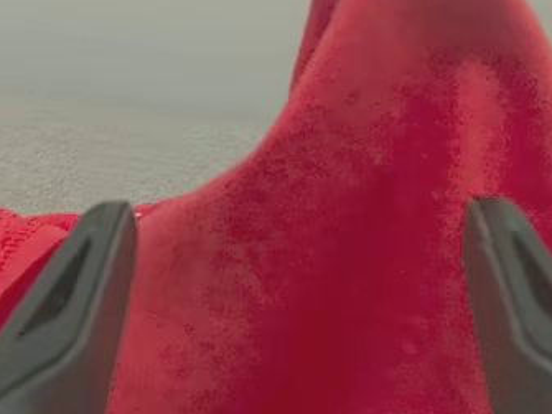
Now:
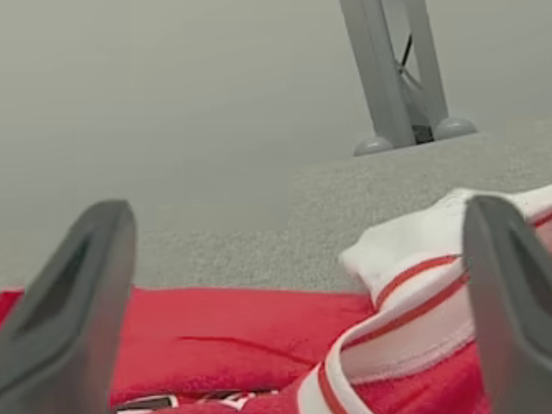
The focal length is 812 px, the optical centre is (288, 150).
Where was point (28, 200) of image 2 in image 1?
[156, 80]
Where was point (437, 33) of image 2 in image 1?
out of view
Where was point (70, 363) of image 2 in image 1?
on the gripper
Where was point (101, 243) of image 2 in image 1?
on the gripper
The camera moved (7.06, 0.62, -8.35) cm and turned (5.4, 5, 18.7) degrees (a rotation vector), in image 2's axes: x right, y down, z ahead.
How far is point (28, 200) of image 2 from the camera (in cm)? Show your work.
In image 1: (156, 80)
Lens distortion: small
Corrected for the turn = (156, 80) rotated by (-5.4, -5, -18.7) degrees = (80, 213)
Disparity in x = 80 - 28 = 52 px
Pixels from centre = 80 - 288 = -208 px
Depth = (focal length · move right - pixels from centre · move ahead) / disparity = (812 · 7.06 - (-208) · (-8.35)) / 52 = (5732.72 - 1736.8) / 52 = 3995.92 / 52 = 76.8 cm
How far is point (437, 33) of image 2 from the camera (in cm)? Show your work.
In image 1: out of view, so can't triangulate
Depth by eye ≈ 68.7 cm
